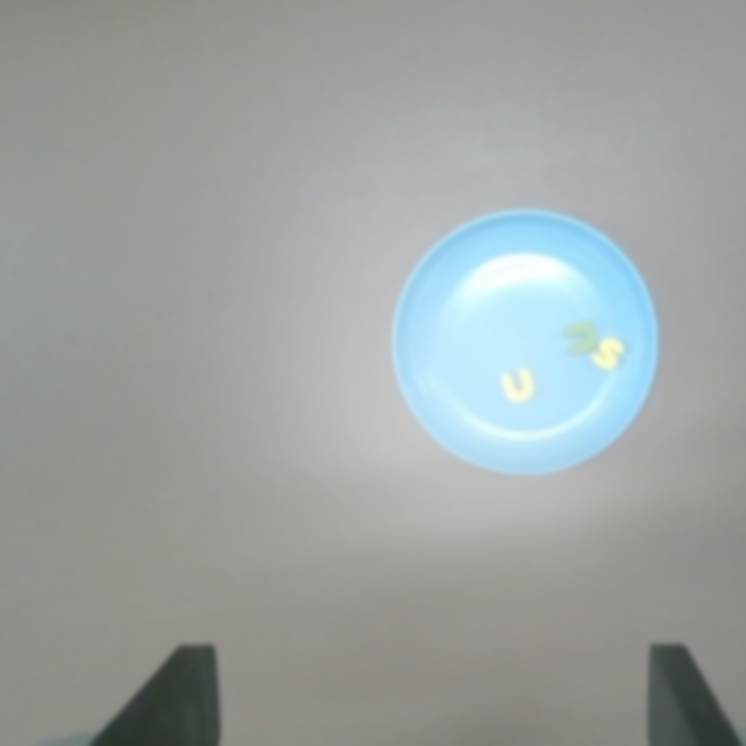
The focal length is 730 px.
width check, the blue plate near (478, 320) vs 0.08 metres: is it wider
yes
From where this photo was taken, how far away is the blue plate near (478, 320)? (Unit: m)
0.564 metres
